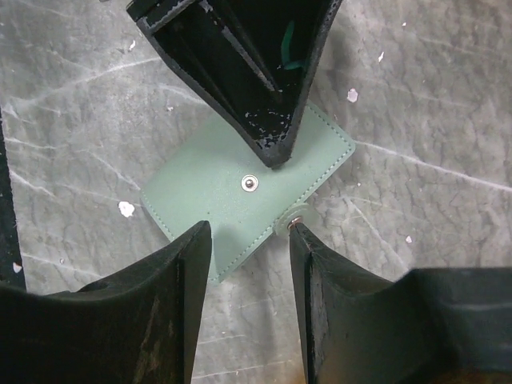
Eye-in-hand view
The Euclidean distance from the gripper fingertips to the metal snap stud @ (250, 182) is twenty-seven millimetres.
